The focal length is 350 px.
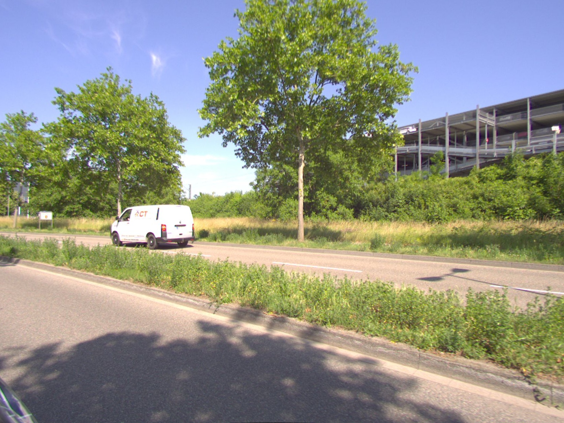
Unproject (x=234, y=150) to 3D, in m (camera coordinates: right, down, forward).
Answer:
(-2.84, -3.50, 20.81)

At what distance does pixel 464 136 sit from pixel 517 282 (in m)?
68.6

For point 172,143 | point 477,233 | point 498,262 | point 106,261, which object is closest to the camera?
point 106,261

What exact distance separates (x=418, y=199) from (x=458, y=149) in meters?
31.9

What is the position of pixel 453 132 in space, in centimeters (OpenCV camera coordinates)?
(3296, -1475, 6823)

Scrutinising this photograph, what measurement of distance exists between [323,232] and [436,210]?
1376 cm

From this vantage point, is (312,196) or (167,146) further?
(312,196)

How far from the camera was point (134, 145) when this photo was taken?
23.7 metres

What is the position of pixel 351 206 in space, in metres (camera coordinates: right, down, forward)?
(8.19, -0.63, 41.50)

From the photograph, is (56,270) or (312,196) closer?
(56,270)

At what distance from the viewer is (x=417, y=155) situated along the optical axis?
7486cm

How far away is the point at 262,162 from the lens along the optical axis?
20495mm

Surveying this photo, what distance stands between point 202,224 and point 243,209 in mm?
44232

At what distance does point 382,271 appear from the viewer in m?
9.11

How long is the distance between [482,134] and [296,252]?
70.8 meters

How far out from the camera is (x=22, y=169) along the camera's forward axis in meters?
34.2

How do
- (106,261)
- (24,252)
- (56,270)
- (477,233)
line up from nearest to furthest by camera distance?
(106,261)
(56,270)
(24,252)
(477,233)

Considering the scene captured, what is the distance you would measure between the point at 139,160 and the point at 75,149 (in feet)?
17.2

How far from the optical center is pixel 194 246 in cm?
1705

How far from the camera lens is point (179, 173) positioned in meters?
26.4

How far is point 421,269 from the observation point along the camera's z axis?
938cm

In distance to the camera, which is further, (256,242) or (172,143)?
(172,143)

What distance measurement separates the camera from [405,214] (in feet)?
114
